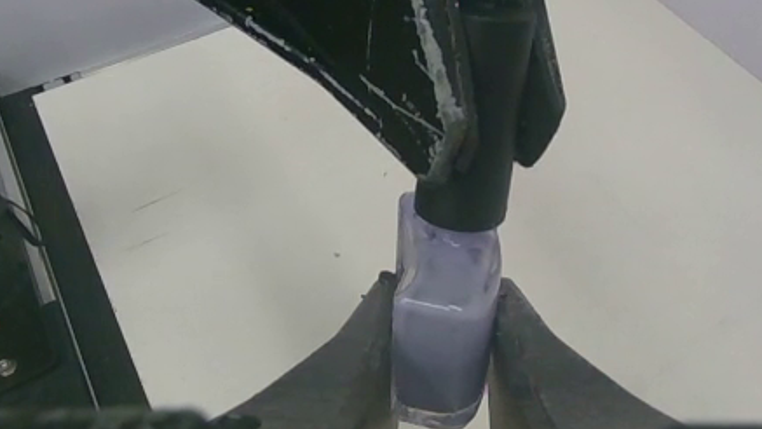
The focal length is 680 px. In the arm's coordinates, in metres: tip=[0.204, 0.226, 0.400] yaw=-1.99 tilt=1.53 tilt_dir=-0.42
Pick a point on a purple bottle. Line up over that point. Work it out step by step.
Purple bottle: pixel (447, 288)
Where the gripper would land: (445, 295)
Error right in the image ≈ 0.000 m
Error up in the image ≈ -0.017 m
Image right, in the arm's axes = (cos(yaw), sin(yaw)) = (cos(-1.99), sin(-1.99)) = (-0.407, -0.913)
Image up, in the arm's axes = (-sin(yaw), cos(yaw)) = (0.913, -0.407)
Move = error right × image right + error up × image up = 0.000 × (-0.407, -0.913) + (-0.017) × (0.913, -0.407) = (-0.016, 0.007) m
New position = tip + move = (0.204, 0.226) + (-0.016, 0.007) = (0.188, 0.233) m
Length of the move = √((-0.016)² + 0.007²) = 0.017 m
Lined up before the move (within 0.02 m)? 0.017 < 0.02, so yes
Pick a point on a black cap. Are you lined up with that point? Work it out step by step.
Black cap: pixel (468, 199)
Where the gripper would land: (445, 295)
Error right in the image ≈ 0.003 m
Error up in the image ≈ -0.006 m (as if seen from straight overhead; perspective puts the point's pixel above the landing spot)
Image right, in the arm's axes = (cos(yaw), sin(yaw)) = (cos(-1.99), sin(-1.99)) = (-0.407, -0.913)
Image up, in the arm's axes = (-sin(yaw), cos(yaw)) = (0.913, -0.407)
Move = error right × image right + error up × image up = 0.003 × (-0.407, -0.913) + (-0.006) × (0.913, -0.407) = (-0.007, 0.000) m
New position = tip + move = (0.204, 0.226) + (-0.007, 0.000) = (0.197, 0.226) m
Length of the move = √((-0.007)² + 0.000²) = 0.007 m
Lined up (within 0.02 m)? 0.007 < 0.02, so yes
